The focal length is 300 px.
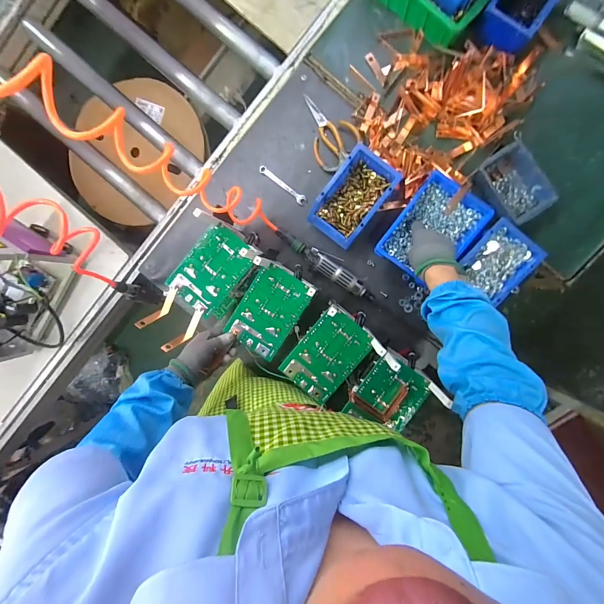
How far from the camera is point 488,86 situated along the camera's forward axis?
1.873 feet

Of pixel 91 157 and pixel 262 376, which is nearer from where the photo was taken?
pixel 262 376

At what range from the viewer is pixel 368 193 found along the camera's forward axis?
0.628 metres

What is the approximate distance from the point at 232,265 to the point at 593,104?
77.6cm

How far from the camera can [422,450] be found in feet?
0.932

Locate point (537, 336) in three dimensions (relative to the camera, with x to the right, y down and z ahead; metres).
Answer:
(1.073, 0.157, 1.344)

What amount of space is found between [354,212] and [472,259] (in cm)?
25.7

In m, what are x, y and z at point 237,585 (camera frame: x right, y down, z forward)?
(-0.033, 0.147, 0.153)

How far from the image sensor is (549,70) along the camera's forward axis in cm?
60.5

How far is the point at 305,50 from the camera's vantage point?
650 mm

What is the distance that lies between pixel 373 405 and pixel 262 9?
89.2 cm

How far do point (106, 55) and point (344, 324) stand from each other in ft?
4.791

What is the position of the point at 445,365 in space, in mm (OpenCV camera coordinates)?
(219, 97, 450)

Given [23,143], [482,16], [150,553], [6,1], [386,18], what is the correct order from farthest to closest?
[23,143], [6,1], [386,18], [482,16], [150,553]

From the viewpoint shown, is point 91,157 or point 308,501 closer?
point 308,501

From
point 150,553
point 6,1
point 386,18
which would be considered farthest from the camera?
point 6,1

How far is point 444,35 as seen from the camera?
575 mm

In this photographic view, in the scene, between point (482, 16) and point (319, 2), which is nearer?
point (482, 16)

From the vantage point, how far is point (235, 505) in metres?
0.216

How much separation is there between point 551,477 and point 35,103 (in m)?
1.260

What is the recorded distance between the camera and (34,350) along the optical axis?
2.517ft

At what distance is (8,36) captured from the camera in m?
0.725

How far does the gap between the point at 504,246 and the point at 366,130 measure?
14.79 inches
